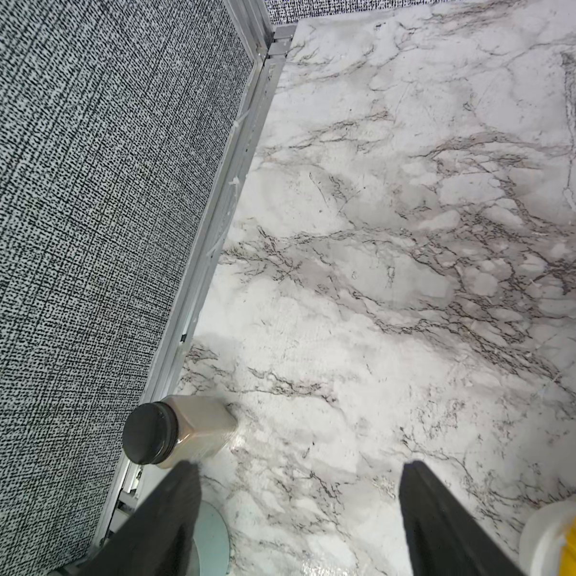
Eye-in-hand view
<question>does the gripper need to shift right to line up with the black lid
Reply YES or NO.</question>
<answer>NO</answer>
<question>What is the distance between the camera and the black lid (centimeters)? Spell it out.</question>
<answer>twenty-four centimetres</answer>
